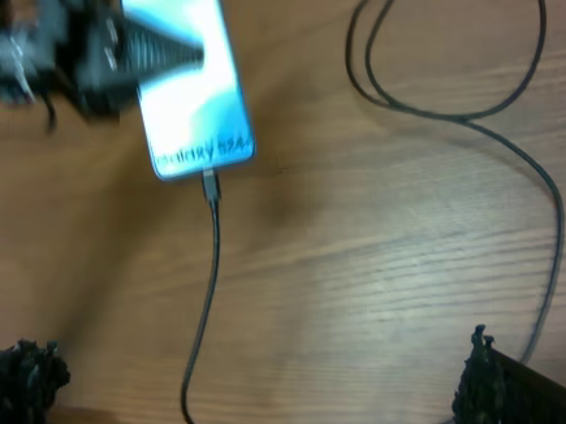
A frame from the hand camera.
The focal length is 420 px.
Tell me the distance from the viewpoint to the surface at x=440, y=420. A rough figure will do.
About 36cm.

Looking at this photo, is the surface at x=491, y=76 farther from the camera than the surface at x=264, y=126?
nope

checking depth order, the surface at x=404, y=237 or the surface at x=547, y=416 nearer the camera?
The surface at x=547, y=416 is nearer the lens.

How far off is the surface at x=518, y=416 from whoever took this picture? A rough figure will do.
Maybe 8cm.

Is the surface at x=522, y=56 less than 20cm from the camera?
nope

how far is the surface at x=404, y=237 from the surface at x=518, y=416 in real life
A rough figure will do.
approx 34cm

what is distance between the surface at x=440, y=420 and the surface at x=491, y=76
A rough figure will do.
That's roughly 32cm.

